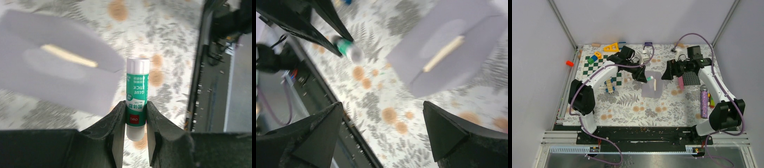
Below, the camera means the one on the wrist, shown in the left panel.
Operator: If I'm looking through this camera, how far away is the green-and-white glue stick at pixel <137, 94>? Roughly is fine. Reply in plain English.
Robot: Estimated at 126 millimeters.
